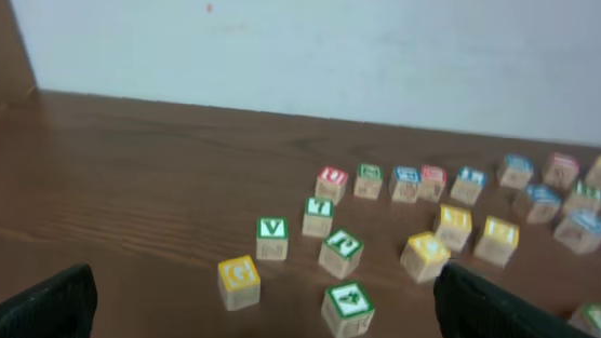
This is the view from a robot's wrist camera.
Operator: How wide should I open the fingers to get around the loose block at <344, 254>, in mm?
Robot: 41 mm
